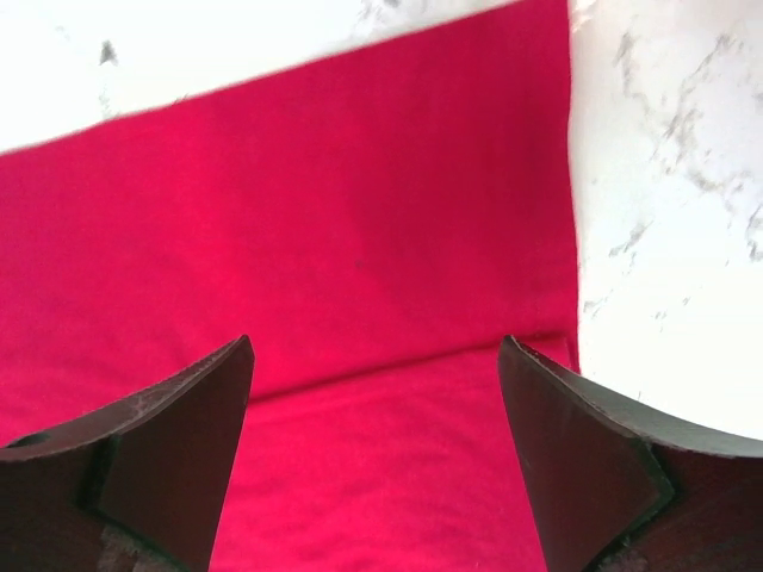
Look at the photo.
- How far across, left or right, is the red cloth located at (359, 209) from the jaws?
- 0.6cm left.
